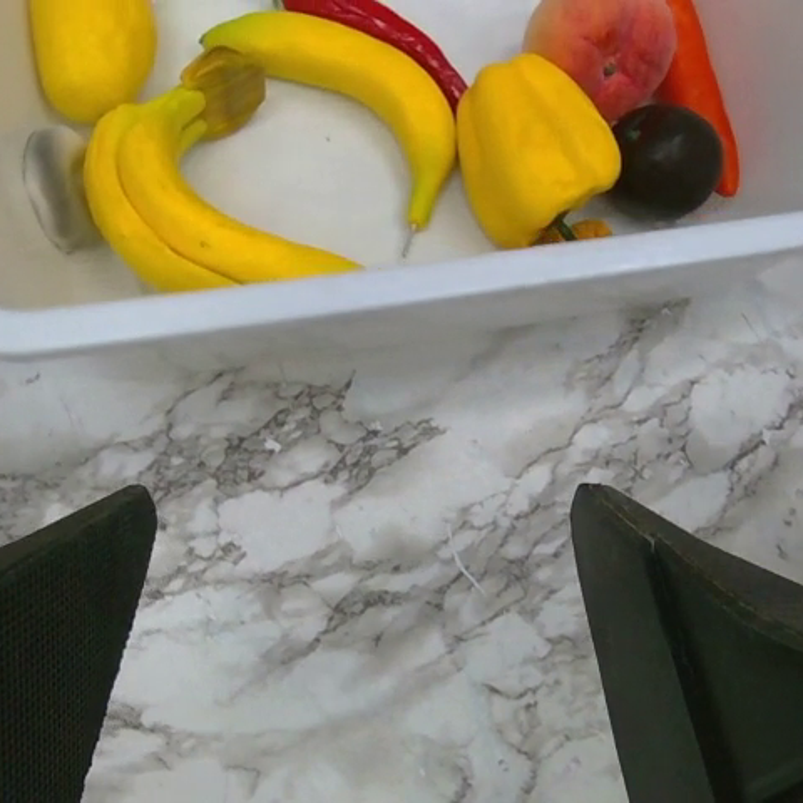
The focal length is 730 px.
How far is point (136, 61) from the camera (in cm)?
37.1
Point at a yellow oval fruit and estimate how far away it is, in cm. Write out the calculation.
Pixel: (69, 51)
Edge pixels: (35, 61), (153, 61)
Apparent span = 153 - 35 = 118 px
Real span ~ 5.7 cm
Depth = focal length * real span / apparent span = 730 * 5.7 / 118 = 35.3 cm
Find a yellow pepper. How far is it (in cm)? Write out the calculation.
Pixel: (541, 159)
Edge pixels: (475, 78), (568, 209)
Apparent span = sqrt((568 - 475)**2 + (209 - 78)**2) = 161 px
Real span ~ 8.4 cm
Depth = focal length * real span / apparent span = 730 * 8.4 / 161 = 38.1 cm
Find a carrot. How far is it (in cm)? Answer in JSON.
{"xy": [690, 87], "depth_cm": 41.5}
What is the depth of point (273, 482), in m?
0.374
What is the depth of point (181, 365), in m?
0.367
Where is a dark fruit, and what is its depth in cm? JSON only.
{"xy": [670, 143], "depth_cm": 37.7}
